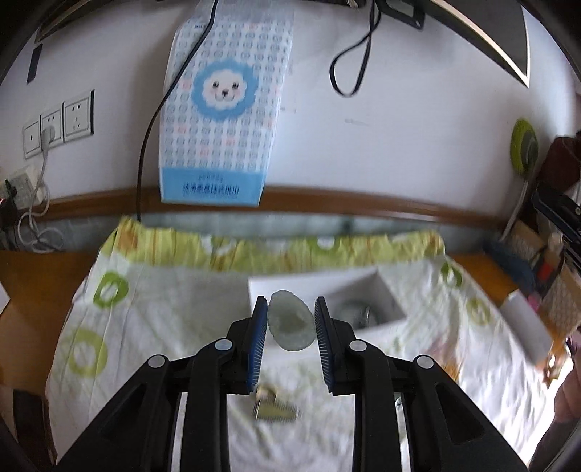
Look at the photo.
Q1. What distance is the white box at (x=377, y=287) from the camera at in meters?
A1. 0.301 m

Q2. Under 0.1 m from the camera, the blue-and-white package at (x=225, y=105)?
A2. No

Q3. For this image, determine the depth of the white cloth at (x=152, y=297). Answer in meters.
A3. 0.260 m

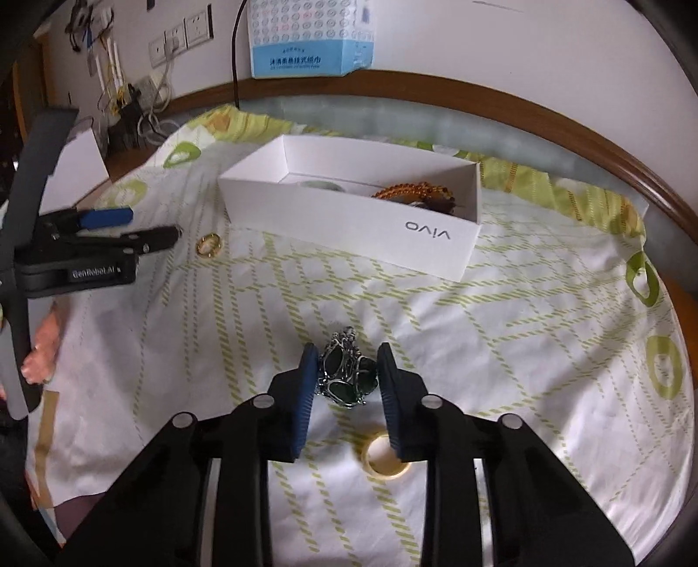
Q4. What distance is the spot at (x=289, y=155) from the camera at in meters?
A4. 0.241 m

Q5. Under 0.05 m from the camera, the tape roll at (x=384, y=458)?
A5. No

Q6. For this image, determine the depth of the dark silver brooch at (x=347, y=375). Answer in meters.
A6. 0.114 m

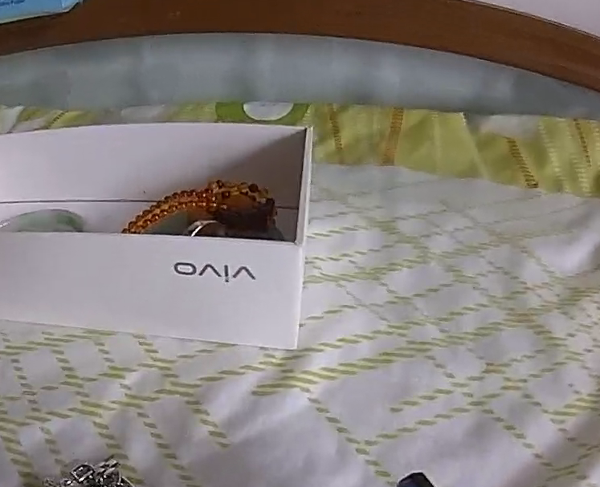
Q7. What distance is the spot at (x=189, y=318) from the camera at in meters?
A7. 0.168 m

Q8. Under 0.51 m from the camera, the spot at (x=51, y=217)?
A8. Yes

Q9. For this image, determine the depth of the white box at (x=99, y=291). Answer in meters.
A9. 0.164 m

